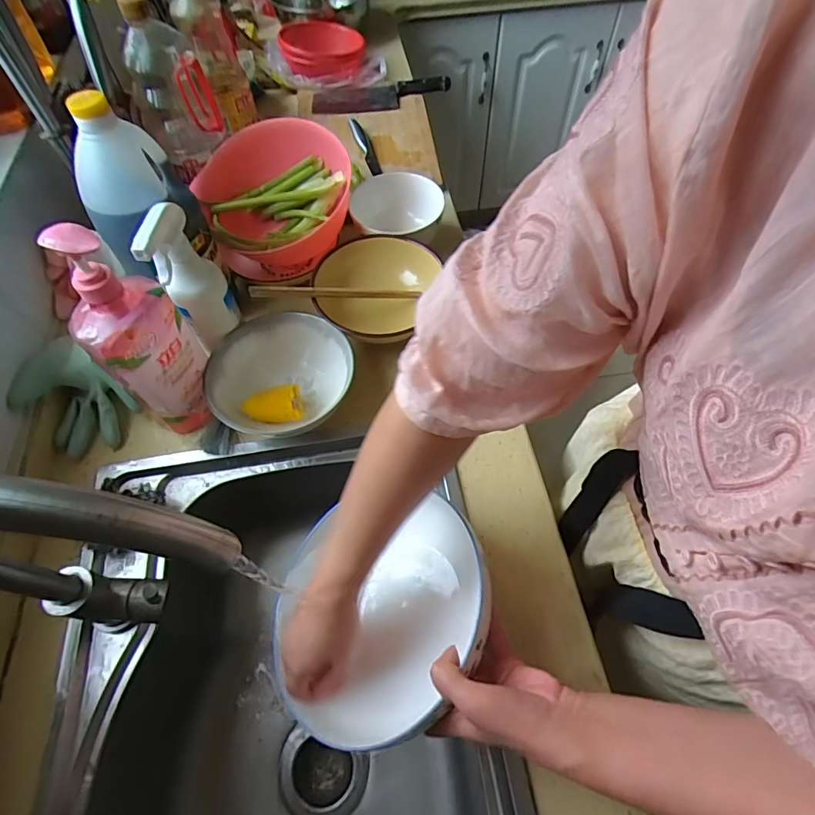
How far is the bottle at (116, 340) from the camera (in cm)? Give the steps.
Edge pixels: (37, 241), (209, 414)
True size ≈ 25.6 cm
Size in pixels = √((209 - 37)² + (414 - 241)²) = 244 px
Focal length ≈ 470 px
Depth = focal length · true size / size in pixels = 470 · 25.6 / 244 = 49.3 cm
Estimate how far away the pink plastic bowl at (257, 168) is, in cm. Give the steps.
Edge pixels: (275, 118), (275, 283)
True size ≈ 24.5 cm
Size in pixels = 283 - 118 = 165 px
Depth = focal length · true size / size in pixels = 470 · 24.5 / 165 = 69.8 cm
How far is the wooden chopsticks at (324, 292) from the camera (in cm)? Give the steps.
Edge pixels: (248, 291), (422, 294)
True size ≈ 22.7 cm
Size in pixels = √((422 - 248)² + (294 - 291)²) = 174 px
Depth = focal length · true size / size in pixels = 470 · 22.7 / 174 = 61.3 cm
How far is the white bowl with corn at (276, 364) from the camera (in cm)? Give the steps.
Edge pixels: (204, 375), (354, 375)
True size ≈ 18.9 cm
Size in pixels = 354 - 204 = 150 px
Depth = focal length · true size / size in pixels = 470 · 18.9 / 150 = 59.2 cm
